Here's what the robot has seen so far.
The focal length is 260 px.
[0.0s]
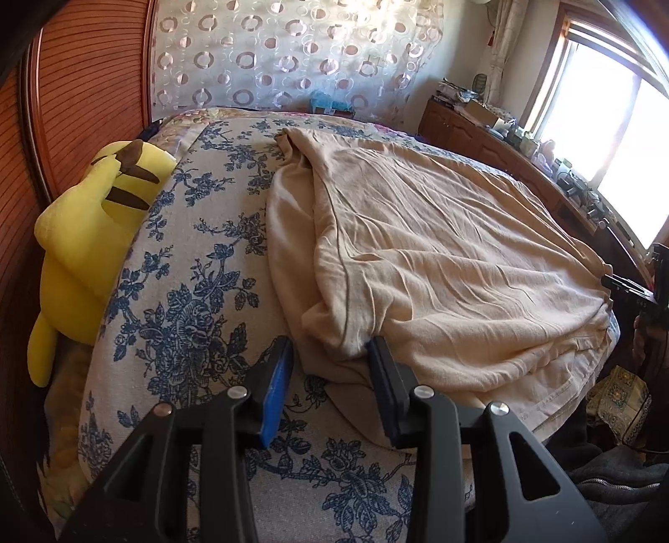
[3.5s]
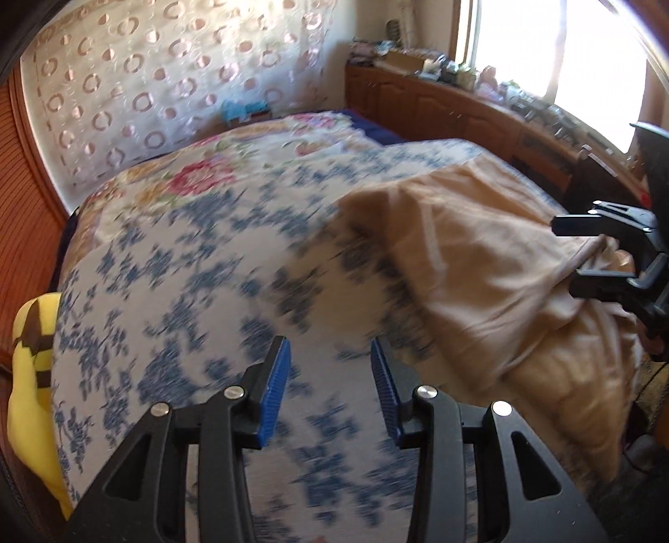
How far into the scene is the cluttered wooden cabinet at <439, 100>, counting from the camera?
Depth: 1137 mm.
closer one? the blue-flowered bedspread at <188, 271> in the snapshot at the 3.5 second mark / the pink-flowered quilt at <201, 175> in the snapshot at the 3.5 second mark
The blue-flowered bedspread.
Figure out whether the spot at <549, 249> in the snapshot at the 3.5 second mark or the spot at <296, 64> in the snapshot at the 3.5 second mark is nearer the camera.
That's the spot at <549, 249> in the snapshot at the 3.5 second mark.
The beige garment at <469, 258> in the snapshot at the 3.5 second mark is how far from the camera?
161 mm.
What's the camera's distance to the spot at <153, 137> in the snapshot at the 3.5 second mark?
About 1261 mm.
